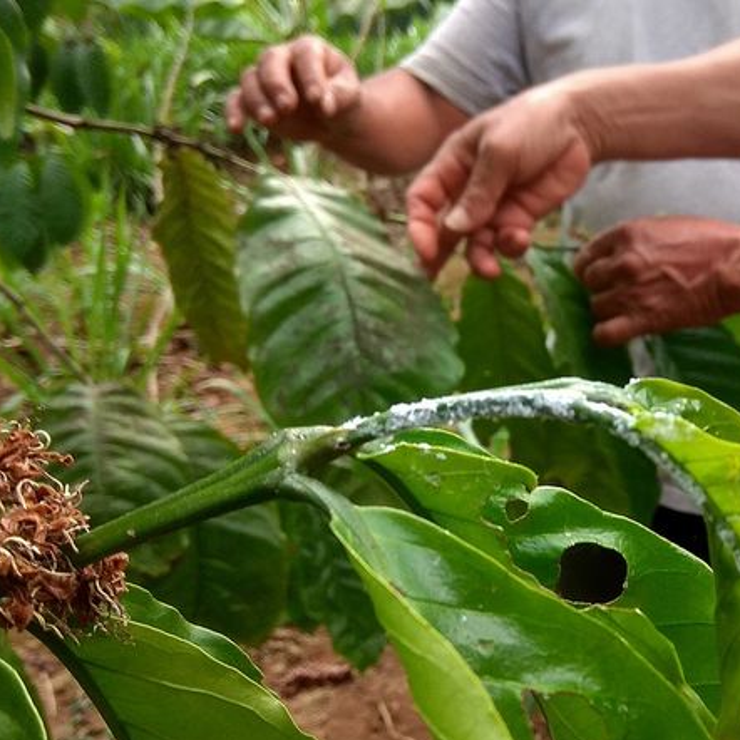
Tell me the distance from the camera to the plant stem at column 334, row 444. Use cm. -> About 52.1 cm from the camera.
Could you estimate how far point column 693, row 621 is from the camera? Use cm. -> It's 56.6 cm away.
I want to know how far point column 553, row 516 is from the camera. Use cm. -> Roughly 54.8 cm.
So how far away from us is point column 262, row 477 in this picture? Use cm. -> 51.9 cm.
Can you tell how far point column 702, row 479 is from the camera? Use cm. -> I'd estimate 51.4 cm.
